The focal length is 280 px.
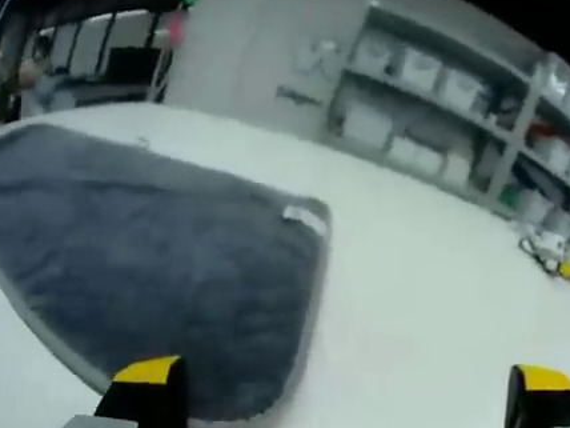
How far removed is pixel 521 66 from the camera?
1840 mm

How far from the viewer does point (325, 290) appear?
0.746 ft

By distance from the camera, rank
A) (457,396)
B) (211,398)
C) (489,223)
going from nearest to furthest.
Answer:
(211,398) → (457,396) → (489,223)

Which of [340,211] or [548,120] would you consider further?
[548,120]

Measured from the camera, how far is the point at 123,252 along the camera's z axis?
19.9 centimetres

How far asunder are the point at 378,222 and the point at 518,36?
3181 mm

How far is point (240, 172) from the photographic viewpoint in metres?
0.46

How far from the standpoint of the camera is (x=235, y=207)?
0.32 metres

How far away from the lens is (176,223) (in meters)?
0.26

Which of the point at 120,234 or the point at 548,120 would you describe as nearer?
the point at 120,234

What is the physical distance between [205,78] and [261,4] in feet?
2.92

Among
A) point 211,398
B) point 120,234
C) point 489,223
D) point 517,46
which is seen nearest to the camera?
point 211,398

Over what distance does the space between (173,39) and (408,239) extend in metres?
2.84

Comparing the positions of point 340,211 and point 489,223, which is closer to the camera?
point 340,211

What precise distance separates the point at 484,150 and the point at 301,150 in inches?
93.55

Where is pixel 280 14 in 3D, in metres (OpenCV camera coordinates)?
(-0.146, -1.934, 2.246)

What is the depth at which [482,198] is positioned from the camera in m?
1.84

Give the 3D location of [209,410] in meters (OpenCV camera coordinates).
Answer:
(-0.041, 0.090, 0.107)

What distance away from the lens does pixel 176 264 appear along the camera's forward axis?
0.20 metres

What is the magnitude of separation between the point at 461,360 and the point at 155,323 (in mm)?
225

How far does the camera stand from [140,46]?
3028 mm

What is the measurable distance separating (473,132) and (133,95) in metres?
3.30

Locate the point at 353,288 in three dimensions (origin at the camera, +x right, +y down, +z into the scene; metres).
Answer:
(0.060, 0.066, 0.237)
